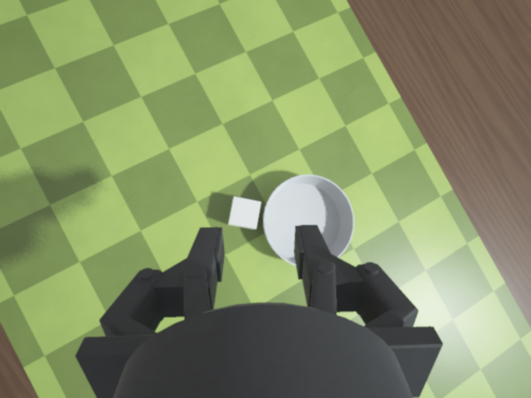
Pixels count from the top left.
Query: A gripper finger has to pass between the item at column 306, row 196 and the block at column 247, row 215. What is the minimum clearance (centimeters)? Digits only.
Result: 0.4
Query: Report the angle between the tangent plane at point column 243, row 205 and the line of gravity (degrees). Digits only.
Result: 90
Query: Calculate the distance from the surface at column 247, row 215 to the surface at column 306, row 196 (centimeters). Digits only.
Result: 6.1
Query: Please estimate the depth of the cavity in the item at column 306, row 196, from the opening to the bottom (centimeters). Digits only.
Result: 2.1
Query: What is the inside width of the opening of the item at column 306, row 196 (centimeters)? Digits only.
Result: 7.5
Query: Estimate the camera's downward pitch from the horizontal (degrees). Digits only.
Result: 79
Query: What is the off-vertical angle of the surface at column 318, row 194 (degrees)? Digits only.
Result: 89
